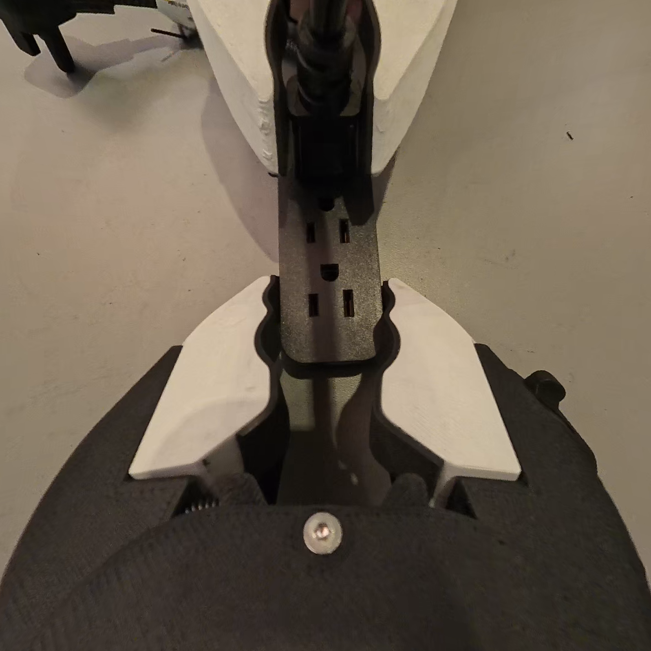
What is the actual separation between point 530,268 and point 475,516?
12.7 cm

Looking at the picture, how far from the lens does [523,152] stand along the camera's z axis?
155 millimetres

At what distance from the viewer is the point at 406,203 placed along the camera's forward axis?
0.153m

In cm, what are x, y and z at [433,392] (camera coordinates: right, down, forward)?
(2.6, 1.5, 7.8)

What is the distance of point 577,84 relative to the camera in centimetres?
16.0

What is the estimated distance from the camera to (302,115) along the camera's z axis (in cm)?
9.5

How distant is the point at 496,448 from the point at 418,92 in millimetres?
97

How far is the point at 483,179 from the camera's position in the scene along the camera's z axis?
0.505 feet

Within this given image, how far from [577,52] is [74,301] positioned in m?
0.282

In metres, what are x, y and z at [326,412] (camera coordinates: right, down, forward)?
(0.001, 0.035, 0.139)

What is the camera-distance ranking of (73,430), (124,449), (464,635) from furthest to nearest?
1. (73,430)
2. (124,449)
3. (464,635)

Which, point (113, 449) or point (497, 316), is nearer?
point (113, 449)

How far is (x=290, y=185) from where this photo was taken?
12.7 centimetres

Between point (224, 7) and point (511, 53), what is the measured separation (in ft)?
0.538

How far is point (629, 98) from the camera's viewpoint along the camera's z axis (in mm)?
158

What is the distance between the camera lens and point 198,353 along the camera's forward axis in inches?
3.58

